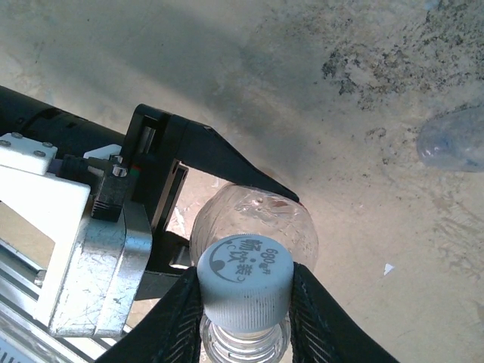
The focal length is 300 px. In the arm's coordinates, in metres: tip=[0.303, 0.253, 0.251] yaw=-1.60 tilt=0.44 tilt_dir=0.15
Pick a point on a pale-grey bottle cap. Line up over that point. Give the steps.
Pale-grey bottle cap: pixel (246, 276)
Going straight down, the gripper lands at: (246, 280)
Error right in the picture ≈ 0.001 m
Error up in the picture ≈ 0.005 m
Picture right, in the arm's axes = (cos(yaw), sin(yaw)) = (cos(-1.60), sin(-1.60)) = (-0.029, -1.000)
Picture up, in the arm's axes = (-sin(yaw), cos(yaw)) = (1.000, -0.029)
Move = error right * picture right + error up * picture up = 0.001 * (-0.029, -1.000) + 0.005 * (1.000, -0.029) = (0.005, -0.001) m
Target = tip + move = (0.303, 0.253) + (0.005, -0.001) = (0.308, 0.252) m
Length of the move = sqrt(0.005^2 + (-0.001)^2) = 0.005 m
Already lined up (within 0.02 m)? 0.005 < 0.02, so yes
